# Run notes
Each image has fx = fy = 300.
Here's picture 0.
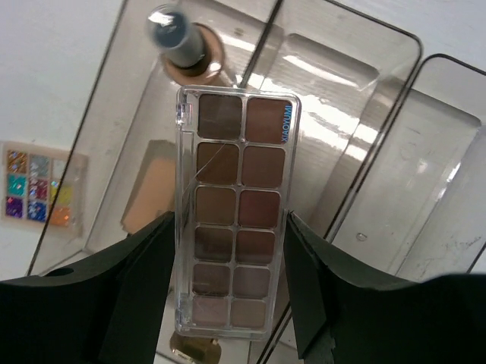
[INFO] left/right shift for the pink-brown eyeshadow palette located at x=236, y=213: 0.3 centimeters to the right
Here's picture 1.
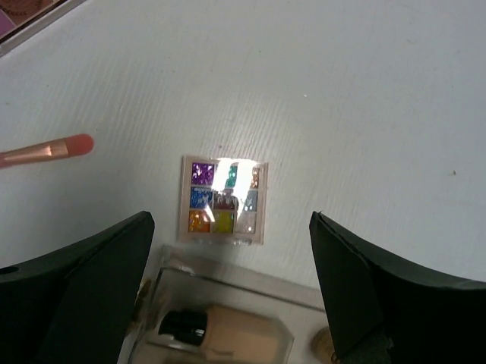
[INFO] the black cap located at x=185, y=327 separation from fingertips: 11.7 centimeters
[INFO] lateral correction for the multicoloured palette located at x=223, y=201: left
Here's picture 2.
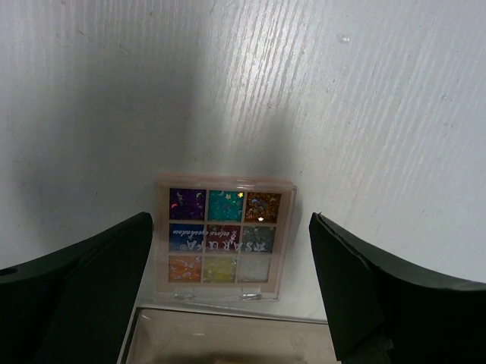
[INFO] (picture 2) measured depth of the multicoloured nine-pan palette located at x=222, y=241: 16.1 centimeters
